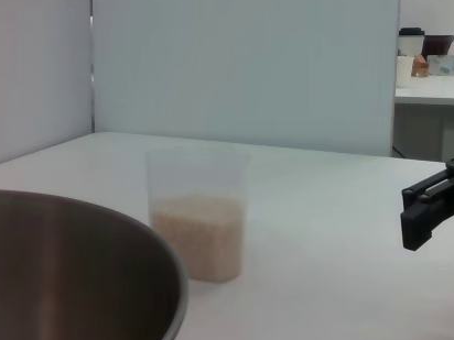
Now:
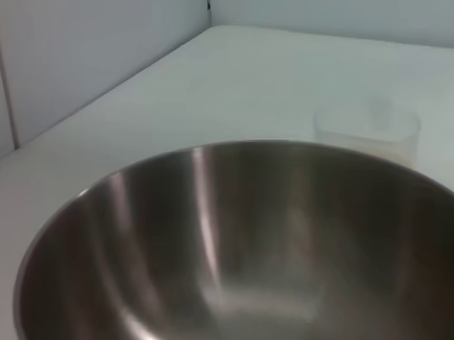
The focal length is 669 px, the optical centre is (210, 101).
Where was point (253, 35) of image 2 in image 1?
[134, 142]
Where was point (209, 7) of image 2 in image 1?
[93, 116]
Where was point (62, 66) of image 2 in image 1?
out of view
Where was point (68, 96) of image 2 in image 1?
out of view
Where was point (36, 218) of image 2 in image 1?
out of view
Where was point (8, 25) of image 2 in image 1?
out of view
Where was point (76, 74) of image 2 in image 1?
out of view
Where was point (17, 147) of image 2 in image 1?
out of view
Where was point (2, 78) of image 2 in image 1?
out of view
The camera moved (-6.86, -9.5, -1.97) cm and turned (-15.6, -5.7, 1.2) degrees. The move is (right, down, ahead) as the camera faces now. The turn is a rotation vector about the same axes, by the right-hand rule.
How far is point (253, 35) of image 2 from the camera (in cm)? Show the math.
Same point in image 1: (134, 142)
Lens distortion: small
With the camera's turn undone = (134, 142) rotated by (15.6, 5.7, -1.2) degrees = (199, -41)
Shift in y = -41 - 35 = -76 px
Pixels from centre = -41 - 101 = -142 px
Depth = (focal length * move down - pixels from centre * move ahead) / shift = (669 * (-9.5) - (-142) * (-1.97)) / (-76) = (-6355.5 - 279.74) / (-76) = -6635.24 / (-76) = 87.3 cm
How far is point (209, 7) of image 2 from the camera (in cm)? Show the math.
Same point in image 1: (93, 116)
Lens distortion: small
With the camera's turn undone = (93, 116) rotated by (15.6, 5.7, -1.2) degrees = (157, -67)
Shift in y = -67 - 7 = -74 px
Pixels from centre = -67 - 101 = -168 px
Depth = (focal length * move down - pixels from centre * move ahead) / shift = (669 * (-9.5) - (-168) * (-1.97)) / (-74) = (-6355.5 - 330.96) / (-74) = -6686.46 / (-74) = 90.4 cm
